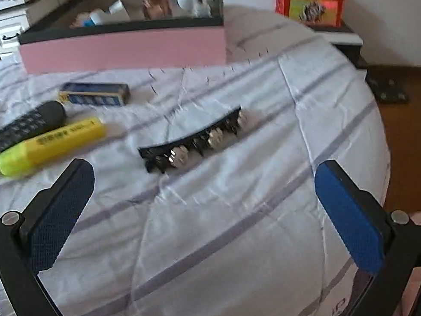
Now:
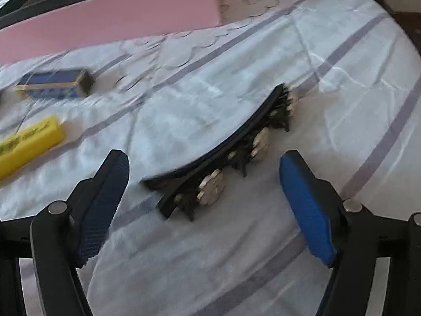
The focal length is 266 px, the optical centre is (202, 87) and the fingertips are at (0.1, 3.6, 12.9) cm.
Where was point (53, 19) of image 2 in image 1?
[85, 43]
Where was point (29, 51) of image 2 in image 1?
[60, 66]
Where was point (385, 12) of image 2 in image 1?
[348, 61]
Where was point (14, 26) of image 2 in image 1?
[46, 43]
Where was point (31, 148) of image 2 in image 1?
[79, 138]
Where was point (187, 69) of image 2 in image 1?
[205, 92]
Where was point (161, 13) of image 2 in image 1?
[183, 50]
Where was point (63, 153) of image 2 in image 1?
[111, 143]
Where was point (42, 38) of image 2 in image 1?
[74, 57]
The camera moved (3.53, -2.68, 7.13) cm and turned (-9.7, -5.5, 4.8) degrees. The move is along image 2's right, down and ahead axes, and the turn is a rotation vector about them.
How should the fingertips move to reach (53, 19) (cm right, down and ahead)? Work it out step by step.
Match in image 1: (85, 43)
Lens distortion: too large to triangulate
Depth by eye ≈ 21.8 cm
Right of the camera ≈ -14.2 cm
Down from the camera ≈ -6.5 cm
Offset = (right, down, depth) − fingertips = (-14.2, -6.5, 21.8) − (0.1, 3.6, 12.9) = (-14.3, -10.1, 8.9) cm
Would the fingertips close on that exact spot? no
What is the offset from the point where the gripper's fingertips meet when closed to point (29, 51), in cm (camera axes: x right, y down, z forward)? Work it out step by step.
Match in image 1: (60, 66)
Lens distortion: too large to triangulate
Depth by eye ≈ 24.5 cm
Right of the camera ≈ -19.0 cm
Down from the camera ≈ -4.0 cm
Offset = (right, down, depth) − fingertips = (-19.0, -4.0, 24.5) − (0.1, 3.6, 12.9) = (-19.1, -7.6, 11.6) cm
Would the fingertips close on that exact spot? no
